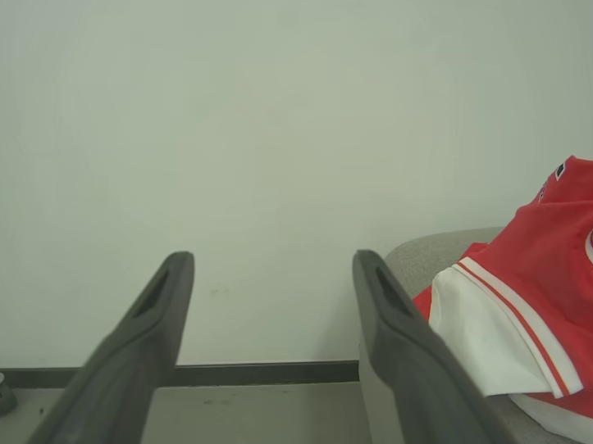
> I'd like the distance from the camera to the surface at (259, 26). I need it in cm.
52.2 cm.
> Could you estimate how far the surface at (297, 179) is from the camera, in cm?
59.6 cm.
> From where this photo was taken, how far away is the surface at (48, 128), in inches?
22.8 in.
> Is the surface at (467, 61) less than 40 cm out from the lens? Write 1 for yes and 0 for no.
0
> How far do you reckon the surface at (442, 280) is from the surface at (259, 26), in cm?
38.0 cm.
